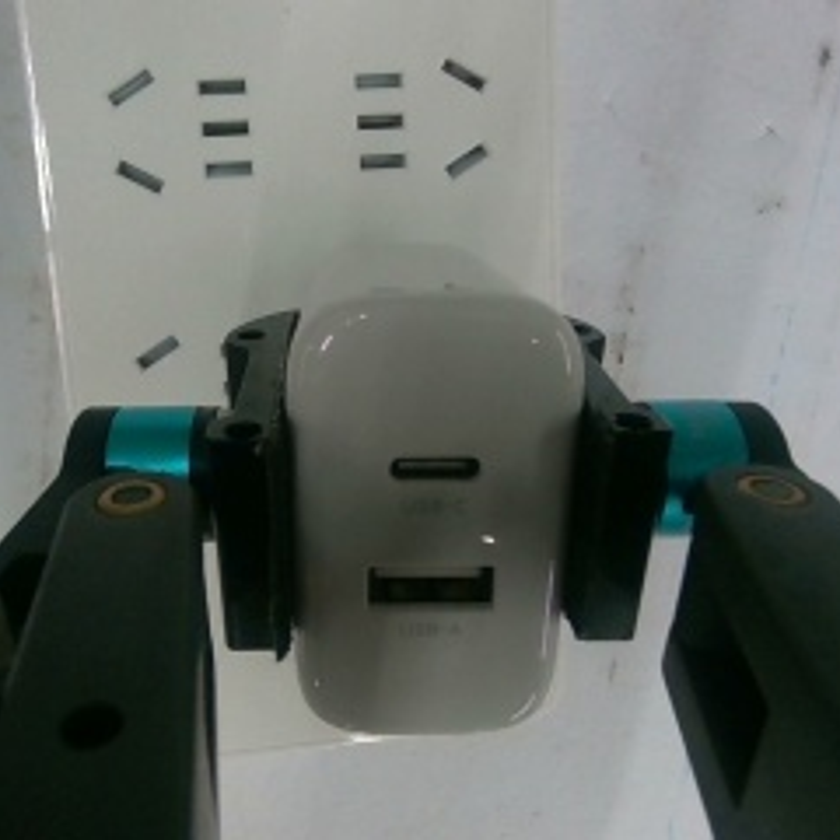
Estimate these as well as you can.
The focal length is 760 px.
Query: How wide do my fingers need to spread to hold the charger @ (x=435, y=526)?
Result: 3 centimetres.
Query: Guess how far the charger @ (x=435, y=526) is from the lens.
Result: 9 centimetres.
